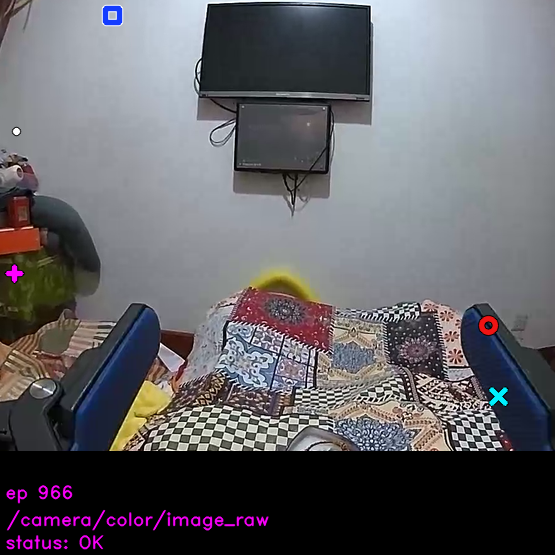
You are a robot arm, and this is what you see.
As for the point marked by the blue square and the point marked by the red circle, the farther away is the point marked by the blue square.
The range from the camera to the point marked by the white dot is 5.7 feet.
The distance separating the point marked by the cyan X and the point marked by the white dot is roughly 7.5 feet.
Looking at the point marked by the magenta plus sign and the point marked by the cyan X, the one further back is the point marked by the magenta plus sign.
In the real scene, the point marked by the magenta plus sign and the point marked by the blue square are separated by 4.3 feet, point to point.
